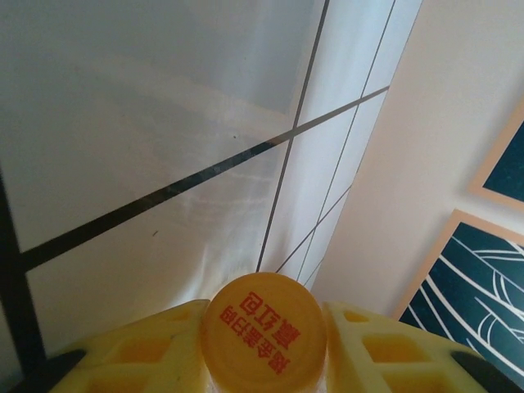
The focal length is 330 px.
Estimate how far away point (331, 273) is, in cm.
43.7
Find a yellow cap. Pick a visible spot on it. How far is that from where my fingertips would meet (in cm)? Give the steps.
Where the fingertips would meet: at (265, 316), depth ≈ 9.4 cm
Yellow cap: at (264, 336), depth ≈ 7.8 cm
Forward = object depth − fingertip depth = 7.8 − 9.4 = -1.6 cm
Right of the fingertips ≈ 0.0 cm
Down from the fingertips ≈ -0.1 cm
Straight-line distance = √(forward² + right² + down²) = √((-1.6)² + 0.0² + (-0.1)²) = 1.6 cm
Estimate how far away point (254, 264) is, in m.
0.155
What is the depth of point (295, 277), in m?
0.269
